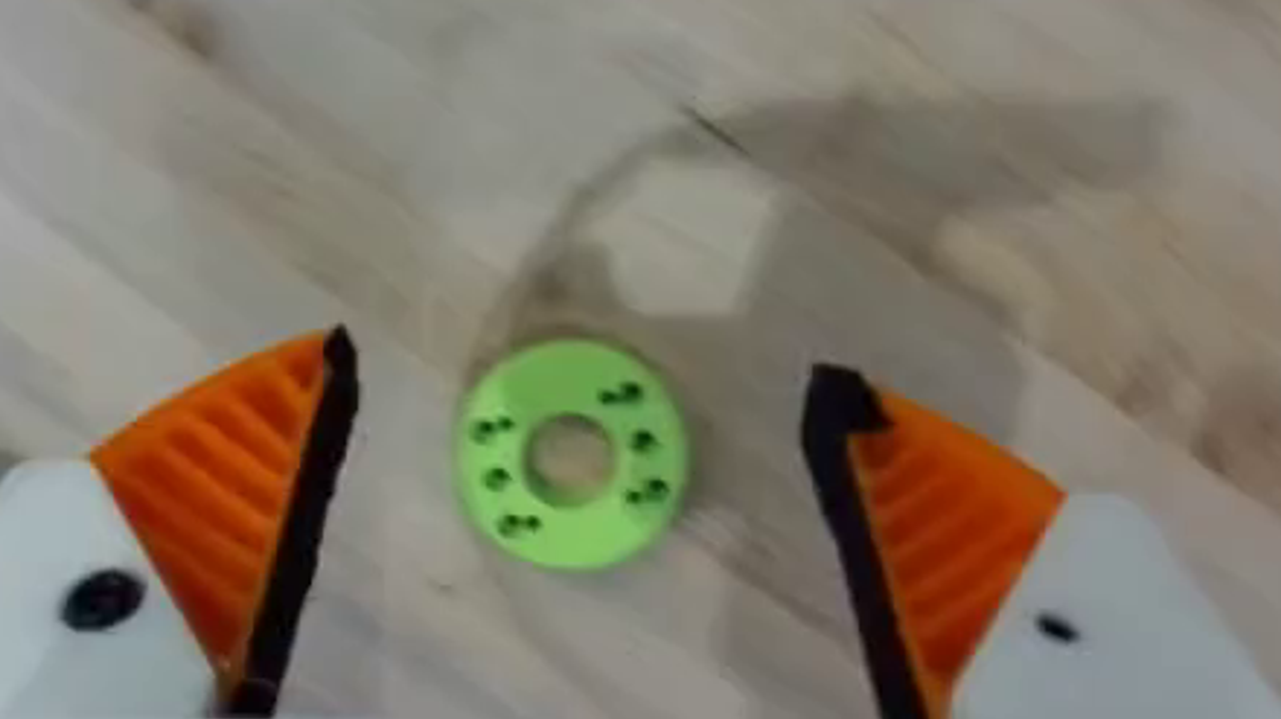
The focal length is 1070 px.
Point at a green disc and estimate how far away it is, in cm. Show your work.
Pixel: (566, 379)
Opposite edges: (458, 455), (688, 455)
Apparent span = 688 - 458 = 230 px
Actual span ≈ 8.7 cm
Distance = focal length * actual span / apparent span = 1070 * 8.7 / 230 = 40.5 cm
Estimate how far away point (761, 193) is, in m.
0.398
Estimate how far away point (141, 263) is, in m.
0.429
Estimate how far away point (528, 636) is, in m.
0.433
